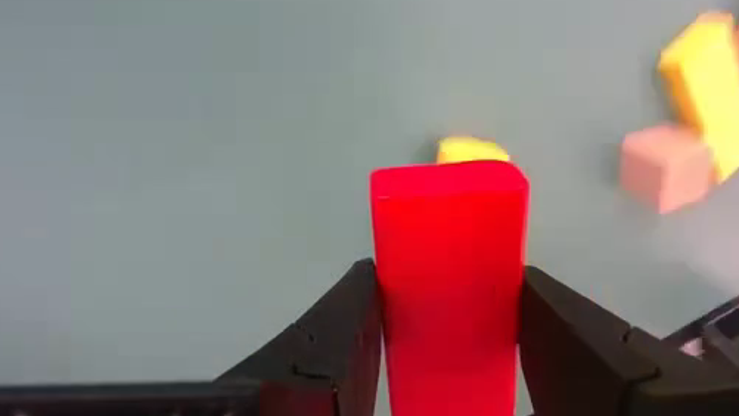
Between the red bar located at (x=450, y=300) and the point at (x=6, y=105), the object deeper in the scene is the point at (x=6, y=105).
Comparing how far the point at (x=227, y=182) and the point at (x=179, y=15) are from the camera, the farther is the point at (x=227, y=182).
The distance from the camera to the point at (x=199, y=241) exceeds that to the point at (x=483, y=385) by 86 mm.
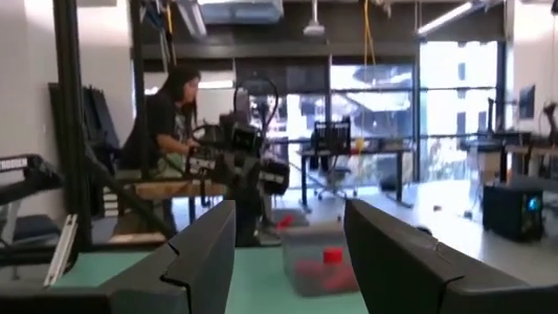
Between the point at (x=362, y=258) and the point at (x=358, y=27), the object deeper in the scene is the point at (x=358, y=27).
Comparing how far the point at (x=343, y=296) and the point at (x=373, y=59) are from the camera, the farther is the point at (x=373, y=59).
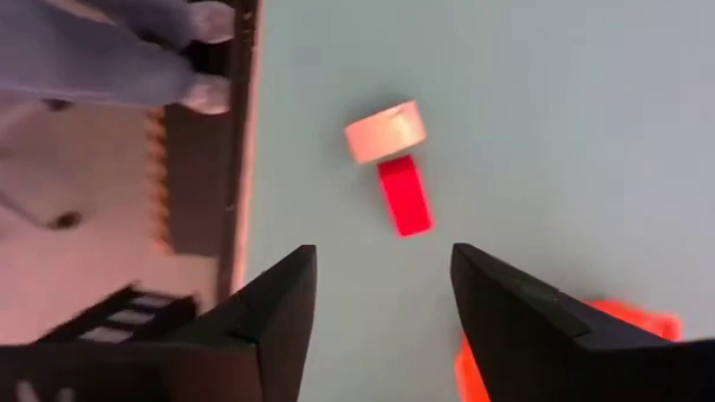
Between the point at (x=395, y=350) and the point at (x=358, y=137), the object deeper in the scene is the point at (x=395, y=350).
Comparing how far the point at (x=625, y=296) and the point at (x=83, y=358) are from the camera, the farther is the point at (x=625, y=296).
